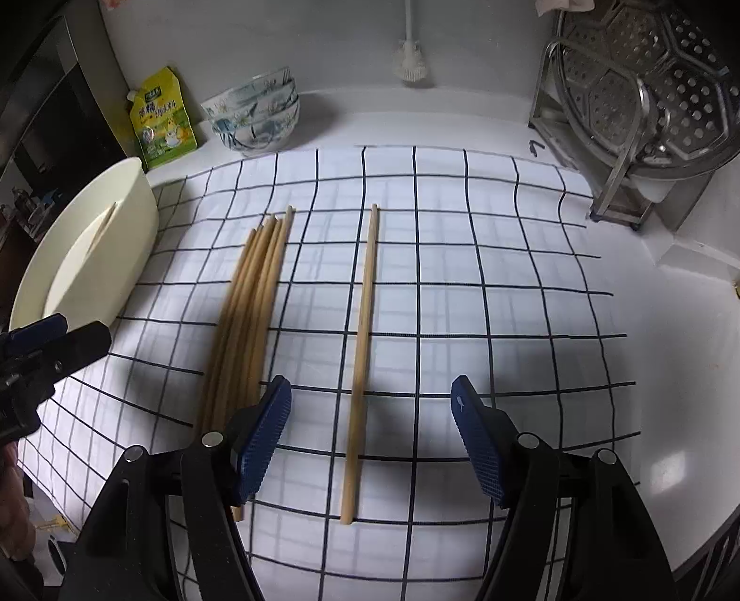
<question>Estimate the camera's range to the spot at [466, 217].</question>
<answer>23.4 cm</answer>
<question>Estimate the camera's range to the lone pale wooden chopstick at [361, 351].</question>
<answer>17.8 cm</answer>
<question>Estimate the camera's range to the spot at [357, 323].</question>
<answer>19.2 cm</answer>
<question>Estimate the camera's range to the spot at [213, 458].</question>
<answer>6.3 cm</answer>
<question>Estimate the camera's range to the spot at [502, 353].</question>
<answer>17.1 cm</answer>
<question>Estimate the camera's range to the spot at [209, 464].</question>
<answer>5.9 cm</answer>
